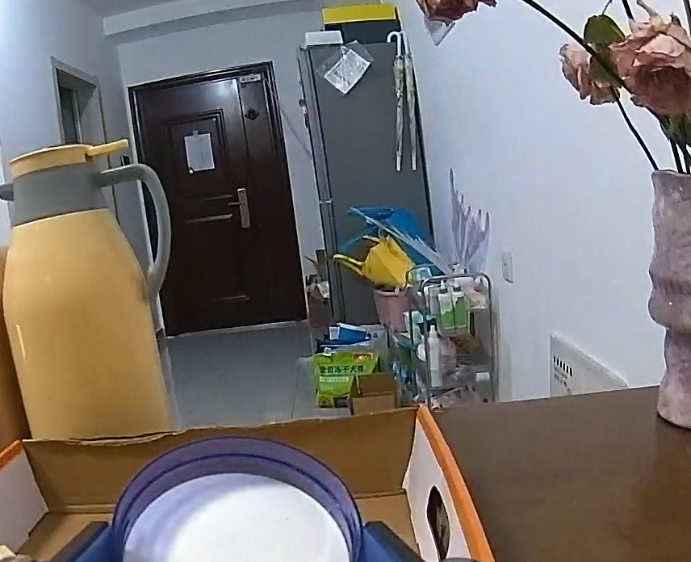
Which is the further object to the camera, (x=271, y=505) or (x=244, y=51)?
(x=244, y=51)

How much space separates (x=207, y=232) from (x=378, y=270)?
7.743ft

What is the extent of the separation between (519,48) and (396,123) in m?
1.558

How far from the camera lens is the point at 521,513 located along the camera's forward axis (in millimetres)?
401

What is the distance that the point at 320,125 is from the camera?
3.012 m

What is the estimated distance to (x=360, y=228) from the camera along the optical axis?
298.2 cm

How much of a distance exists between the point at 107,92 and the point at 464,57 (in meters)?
3.128

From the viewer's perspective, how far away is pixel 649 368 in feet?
3.388

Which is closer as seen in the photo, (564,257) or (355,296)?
(564,257)

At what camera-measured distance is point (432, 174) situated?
288.8 centimetres

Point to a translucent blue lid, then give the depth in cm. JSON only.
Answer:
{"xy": [237, 550], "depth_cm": 13.4}

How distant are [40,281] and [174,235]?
4.388 m

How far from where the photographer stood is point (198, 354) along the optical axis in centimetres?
425.7

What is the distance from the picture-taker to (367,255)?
2.777 metres

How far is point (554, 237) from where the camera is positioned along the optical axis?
1484 mm

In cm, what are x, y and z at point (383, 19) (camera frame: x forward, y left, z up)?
(304.2, -24.8, 141.7)

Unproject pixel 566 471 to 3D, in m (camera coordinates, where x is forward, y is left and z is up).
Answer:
(0.462, -0.189, -0.149)

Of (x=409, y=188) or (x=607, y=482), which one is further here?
(x=409, y=188)
